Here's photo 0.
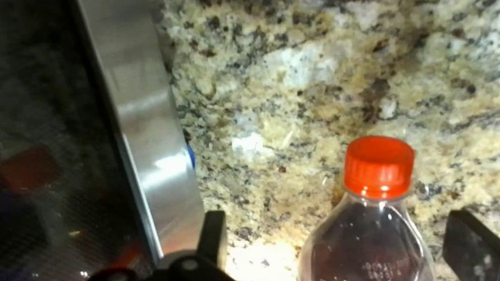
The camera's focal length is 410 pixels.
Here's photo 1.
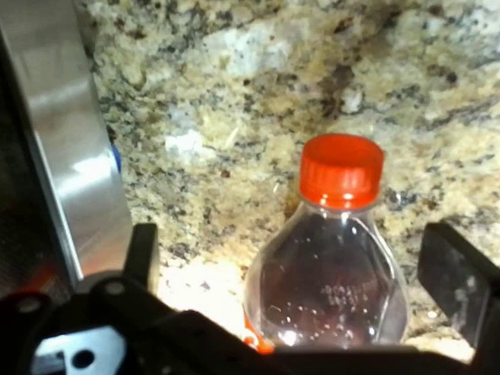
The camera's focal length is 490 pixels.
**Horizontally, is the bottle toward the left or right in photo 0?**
right

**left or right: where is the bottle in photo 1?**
right

